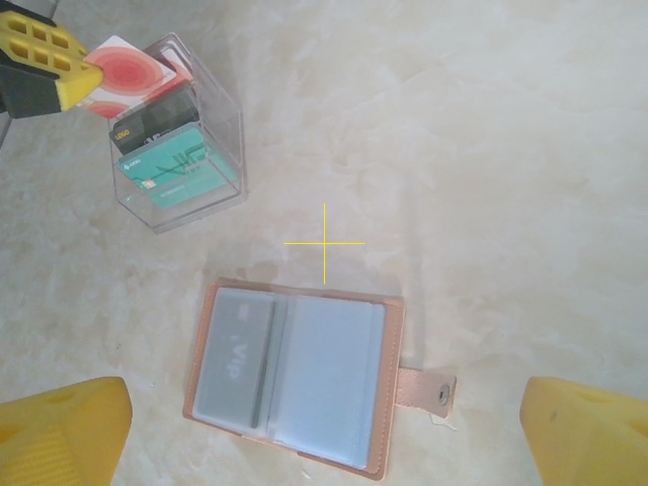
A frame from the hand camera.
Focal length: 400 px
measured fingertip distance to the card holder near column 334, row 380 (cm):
16.3
